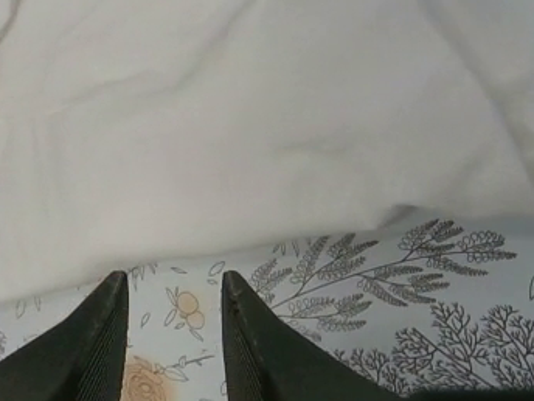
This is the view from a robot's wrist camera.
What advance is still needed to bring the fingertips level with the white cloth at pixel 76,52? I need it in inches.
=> 5.2 inches.
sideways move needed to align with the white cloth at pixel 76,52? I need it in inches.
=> Left by 1.7 inches.
